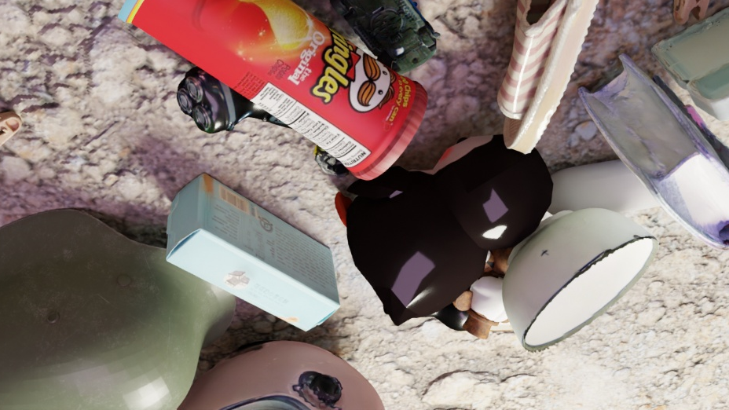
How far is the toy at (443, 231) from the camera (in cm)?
64.2
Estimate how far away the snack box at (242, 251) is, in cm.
67.8
